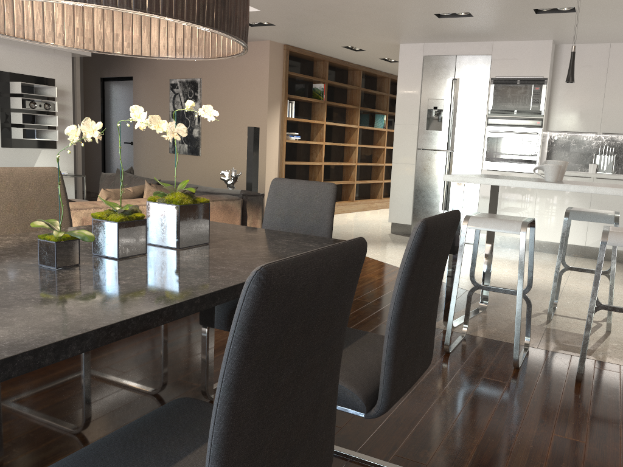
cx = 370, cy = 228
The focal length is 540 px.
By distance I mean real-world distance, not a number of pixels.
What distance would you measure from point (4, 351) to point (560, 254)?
3.40 metres

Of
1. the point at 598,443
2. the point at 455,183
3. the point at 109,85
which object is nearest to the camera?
the point at 598,443

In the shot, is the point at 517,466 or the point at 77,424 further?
the point at 517,466

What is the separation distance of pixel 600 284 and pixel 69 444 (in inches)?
182

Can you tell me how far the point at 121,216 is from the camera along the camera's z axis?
162 cm

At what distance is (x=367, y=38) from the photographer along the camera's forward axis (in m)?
6.72

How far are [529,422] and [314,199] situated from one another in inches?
54.5

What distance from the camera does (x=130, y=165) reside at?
9415 mm

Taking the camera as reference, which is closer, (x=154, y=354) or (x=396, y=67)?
(x=154, y=354)

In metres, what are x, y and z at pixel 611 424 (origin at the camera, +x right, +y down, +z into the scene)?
(1.06, 0.86, 2.36)

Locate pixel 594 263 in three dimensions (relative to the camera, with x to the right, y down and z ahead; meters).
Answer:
(2.53, 0.40, 6.04)

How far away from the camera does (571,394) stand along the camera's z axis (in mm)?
2629

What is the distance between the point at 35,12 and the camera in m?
1.33

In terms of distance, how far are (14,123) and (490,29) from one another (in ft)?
19.0

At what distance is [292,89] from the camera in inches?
320

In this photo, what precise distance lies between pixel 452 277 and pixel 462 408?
114 centimetres

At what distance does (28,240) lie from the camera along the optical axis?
5.93 feet

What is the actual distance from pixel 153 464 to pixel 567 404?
2.03m

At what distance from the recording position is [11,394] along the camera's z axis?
4.49 ft

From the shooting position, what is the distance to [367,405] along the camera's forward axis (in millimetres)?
1485

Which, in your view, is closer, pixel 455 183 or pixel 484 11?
pixel 455 183

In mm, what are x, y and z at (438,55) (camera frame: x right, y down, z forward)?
(862, -2190, 6766)

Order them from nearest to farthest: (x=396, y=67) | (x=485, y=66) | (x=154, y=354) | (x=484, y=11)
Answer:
(x=154, y=354), (x=484, y=11), (x=485, y=66), (x=396, y=67)
